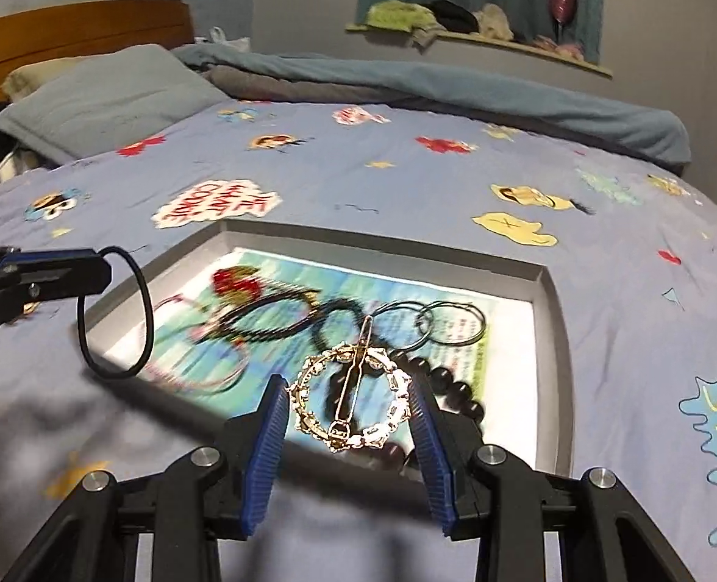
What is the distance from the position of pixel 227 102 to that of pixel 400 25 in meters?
1.32

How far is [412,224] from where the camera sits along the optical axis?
39.2 centimetres

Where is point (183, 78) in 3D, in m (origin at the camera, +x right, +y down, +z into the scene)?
(-0.571, -0.710, 1.000)

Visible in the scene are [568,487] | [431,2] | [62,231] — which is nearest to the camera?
[568,487]

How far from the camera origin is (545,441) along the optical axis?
16.3 centimetres

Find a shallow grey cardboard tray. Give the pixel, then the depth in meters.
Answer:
(554,322), 0.216 meters

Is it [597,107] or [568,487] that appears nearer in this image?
[568,487]

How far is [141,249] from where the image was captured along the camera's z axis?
34.5cm

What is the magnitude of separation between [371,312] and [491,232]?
0.19 meters

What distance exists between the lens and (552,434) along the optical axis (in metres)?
0.16

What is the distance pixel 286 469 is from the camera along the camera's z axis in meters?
0.16

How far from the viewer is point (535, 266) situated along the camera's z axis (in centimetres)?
26.3

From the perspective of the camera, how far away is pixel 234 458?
0.257 feet

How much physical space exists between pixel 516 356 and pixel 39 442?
0.31m

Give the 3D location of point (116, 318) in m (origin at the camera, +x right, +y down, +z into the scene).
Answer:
(-0.178, 0.020, 0.234)

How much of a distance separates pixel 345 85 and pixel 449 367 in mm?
1069

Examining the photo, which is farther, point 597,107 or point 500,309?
point 597,107

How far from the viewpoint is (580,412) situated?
0.19 m
